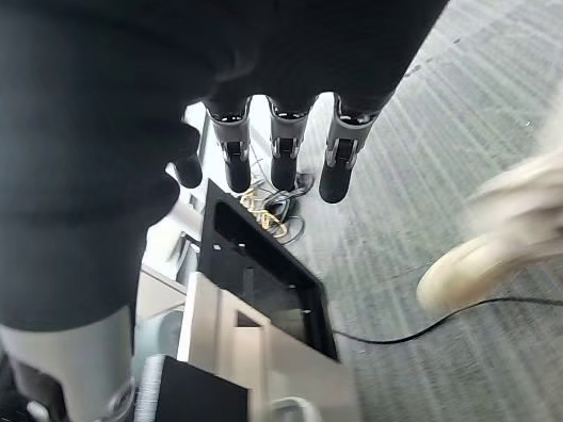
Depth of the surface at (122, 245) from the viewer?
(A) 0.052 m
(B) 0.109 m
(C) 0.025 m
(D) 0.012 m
(A) 0.052 m
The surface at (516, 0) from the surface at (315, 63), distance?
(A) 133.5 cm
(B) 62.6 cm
(A) 133.5 cm
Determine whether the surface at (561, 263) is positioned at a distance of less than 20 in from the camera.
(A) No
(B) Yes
(A) No
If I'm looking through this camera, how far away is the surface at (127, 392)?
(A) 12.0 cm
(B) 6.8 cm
(B) 6.8 cm
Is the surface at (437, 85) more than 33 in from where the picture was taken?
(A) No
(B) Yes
(B) Yes
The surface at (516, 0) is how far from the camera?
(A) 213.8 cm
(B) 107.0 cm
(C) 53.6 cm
(B) 107.0 cm
